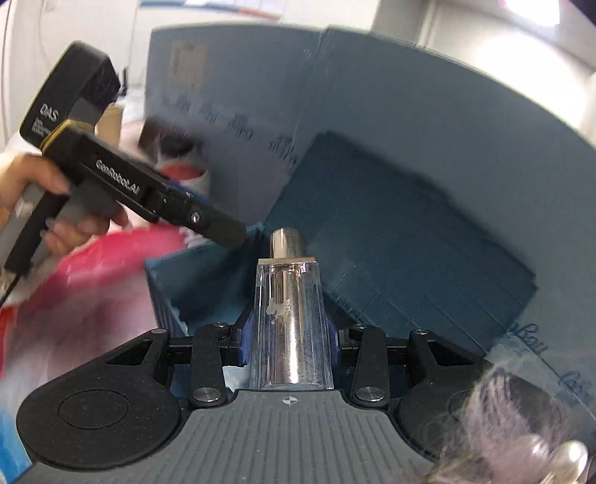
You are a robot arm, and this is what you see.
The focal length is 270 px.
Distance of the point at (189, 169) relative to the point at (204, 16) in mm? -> 1969 mm.
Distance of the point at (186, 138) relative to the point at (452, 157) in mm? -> 401 mm.
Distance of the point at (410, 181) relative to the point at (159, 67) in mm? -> 525 mm.
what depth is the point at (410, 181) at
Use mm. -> 168 mm.
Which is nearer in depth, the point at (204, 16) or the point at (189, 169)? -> The point at (189, 169).
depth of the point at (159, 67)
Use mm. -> 424 mm.
